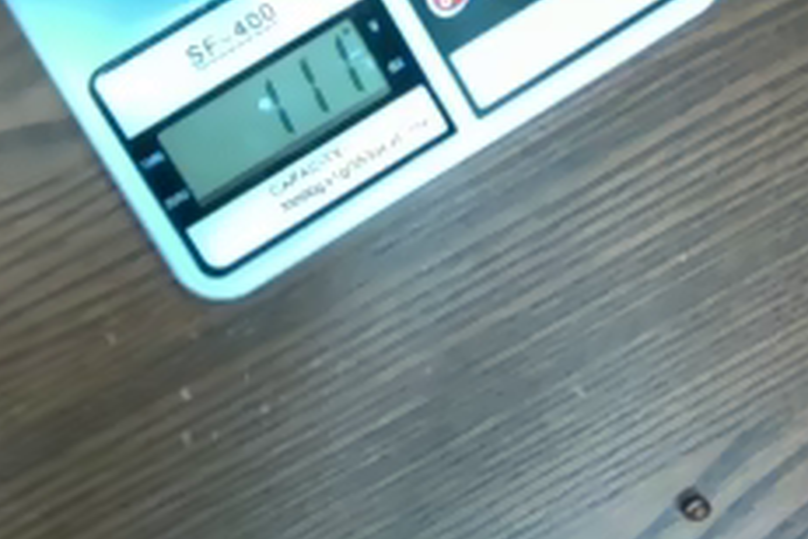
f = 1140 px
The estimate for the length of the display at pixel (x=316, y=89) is 5.2 cm.
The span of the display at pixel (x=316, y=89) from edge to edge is 2.0 cm.
